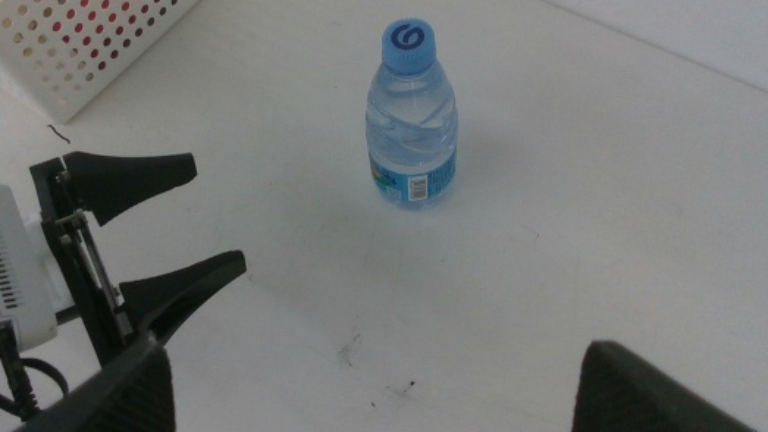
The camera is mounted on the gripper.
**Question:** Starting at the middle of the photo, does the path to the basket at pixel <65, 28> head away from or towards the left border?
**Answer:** Towards.

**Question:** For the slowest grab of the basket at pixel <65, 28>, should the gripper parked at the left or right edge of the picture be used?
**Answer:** Right.

